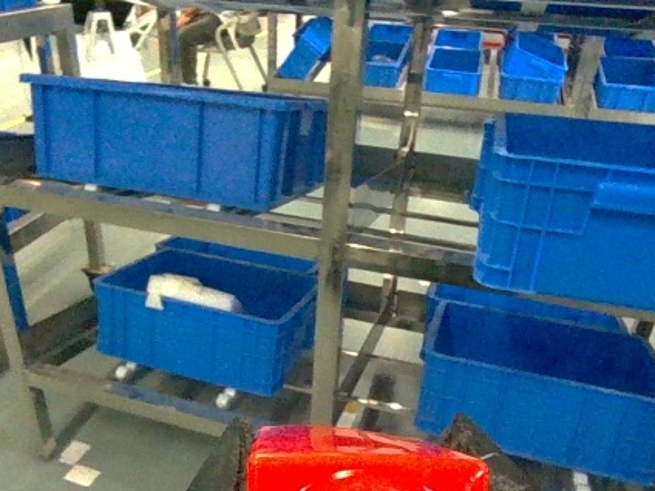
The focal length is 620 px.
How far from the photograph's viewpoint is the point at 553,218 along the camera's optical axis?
0.726 metres

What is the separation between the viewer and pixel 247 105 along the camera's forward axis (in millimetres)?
953

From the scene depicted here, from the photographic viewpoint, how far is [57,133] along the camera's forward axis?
1.064m

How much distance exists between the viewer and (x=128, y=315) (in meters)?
1.252

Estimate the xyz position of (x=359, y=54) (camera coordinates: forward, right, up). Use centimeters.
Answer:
(82.0, 3.9, 24.2)

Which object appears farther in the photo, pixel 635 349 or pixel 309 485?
pixel 635 349

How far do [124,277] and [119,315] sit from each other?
13.7 centimetres

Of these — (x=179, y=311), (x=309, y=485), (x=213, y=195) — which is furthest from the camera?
(x=179, y=311)

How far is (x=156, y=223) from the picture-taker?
0.992 metres

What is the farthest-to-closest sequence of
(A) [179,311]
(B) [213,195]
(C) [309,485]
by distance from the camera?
(A) [179,311], (B) [213,195], (C) [309,485]

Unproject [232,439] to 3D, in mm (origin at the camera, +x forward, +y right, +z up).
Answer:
(90, -14, -29)

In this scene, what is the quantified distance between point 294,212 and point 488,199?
387mm

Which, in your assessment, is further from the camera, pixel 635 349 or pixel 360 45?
pixel 635 349

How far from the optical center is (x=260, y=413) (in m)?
1.340

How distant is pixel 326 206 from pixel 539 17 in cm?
58.0

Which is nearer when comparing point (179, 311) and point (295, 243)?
point (295, 243)

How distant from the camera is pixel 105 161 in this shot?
3.450ft

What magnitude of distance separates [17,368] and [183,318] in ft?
1.202

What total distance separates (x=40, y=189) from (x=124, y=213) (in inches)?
6.98

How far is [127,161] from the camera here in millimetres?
1040

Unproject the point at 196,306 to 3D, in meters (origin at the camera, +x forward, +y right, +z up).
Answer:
(1.198, -0.257, -0.121)

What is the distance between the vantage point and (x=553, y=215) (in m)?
0.725

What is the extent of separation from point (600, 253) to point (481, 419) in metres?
0.506
